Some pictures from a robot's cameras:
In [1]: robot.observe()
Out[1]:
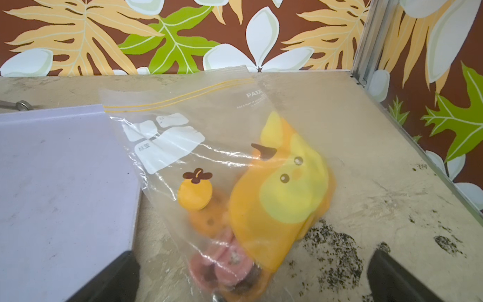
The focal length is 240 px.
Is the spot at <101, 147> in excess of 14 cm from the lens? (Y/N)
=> Y
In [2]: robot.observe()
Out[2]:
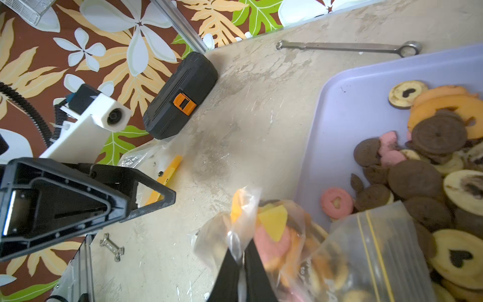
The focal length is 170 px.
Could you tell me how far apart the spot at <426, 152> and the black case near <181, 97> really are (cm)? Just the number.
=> 44.2
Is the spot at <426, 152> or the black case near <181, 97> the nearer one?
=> spot at <426, 152>
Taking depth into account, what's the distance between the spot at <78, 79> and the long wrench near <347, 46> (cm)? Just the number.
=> 64.3
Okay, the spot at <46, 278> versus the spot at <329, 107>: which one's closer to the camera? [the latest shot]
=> spot at <329, 107>
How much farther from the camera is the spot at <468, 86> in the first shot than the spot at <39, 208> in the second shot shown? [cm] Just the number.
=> 16.5
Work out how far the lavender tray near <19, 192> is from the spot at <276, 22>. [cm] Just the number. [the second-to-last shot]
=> 43.4
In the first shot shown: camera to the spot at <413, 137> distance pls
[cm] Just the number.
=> 38.8
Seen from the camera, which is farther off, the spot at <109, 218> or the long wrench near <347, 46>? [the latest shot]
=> long wrench near <347, 46>
